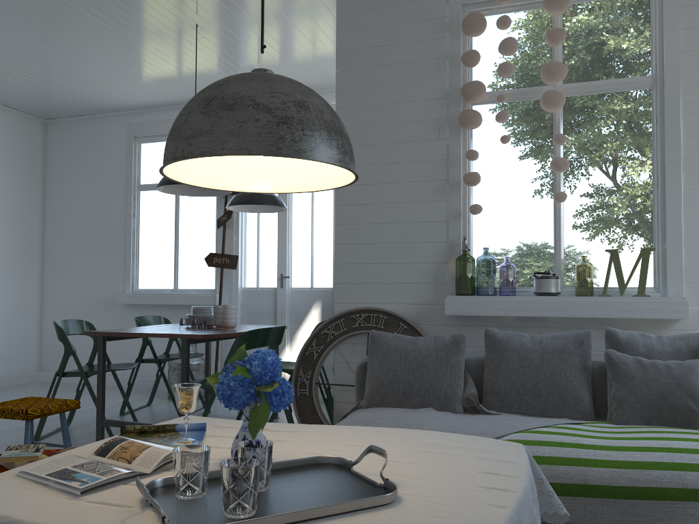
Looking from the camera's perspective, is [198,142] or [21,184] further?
[21,184]

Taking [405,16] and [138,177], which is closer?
[405,16]

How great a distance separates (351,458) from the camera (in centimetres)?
190

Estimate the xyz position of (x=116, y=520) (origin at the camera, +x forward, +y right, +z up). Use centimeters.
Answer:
(139, -53, -57)

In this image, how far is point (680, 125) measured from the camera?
3845mm

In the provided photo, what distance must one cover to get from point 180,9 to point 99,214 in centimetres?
387

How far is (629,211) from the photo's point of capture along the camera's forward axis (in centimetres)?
400

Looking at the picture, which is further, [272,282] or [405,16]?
[272,282]

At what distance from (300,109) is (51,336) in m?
7.95

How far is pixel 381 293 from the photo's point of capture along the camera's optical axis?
175 inches

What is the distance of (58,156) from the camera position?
8.47m

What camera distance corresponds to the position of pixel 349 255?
4.55 m

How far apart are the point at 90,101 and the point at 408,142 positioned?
16.8 feet

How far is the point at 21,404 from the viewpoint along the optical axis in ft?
11.9

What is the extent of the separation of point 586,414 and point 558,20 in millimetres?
2650

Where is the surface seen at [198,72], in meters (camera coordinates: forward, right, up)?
(6.69, -1.67, 2.22)

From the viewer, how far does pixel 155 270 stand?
796cm

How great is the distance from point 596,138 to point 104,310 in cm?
654

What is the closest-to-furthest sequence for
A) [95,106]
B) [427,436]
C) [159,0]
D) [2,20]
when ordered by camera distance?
[427,436], [159,0], [2,20], [95,106]

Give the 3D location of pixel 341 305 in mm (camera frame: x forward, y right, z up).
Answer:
(4548, -59, -243)

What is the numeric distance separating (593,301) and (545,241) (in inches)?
21.9

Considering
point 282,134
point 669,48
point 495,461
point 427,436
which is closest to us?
point 282,134

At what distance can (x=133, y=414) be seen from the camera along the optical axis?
5.60 m
